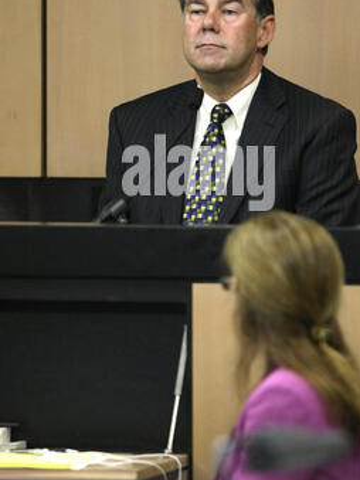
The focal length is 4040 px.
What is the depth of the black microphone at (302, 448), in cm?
584.0
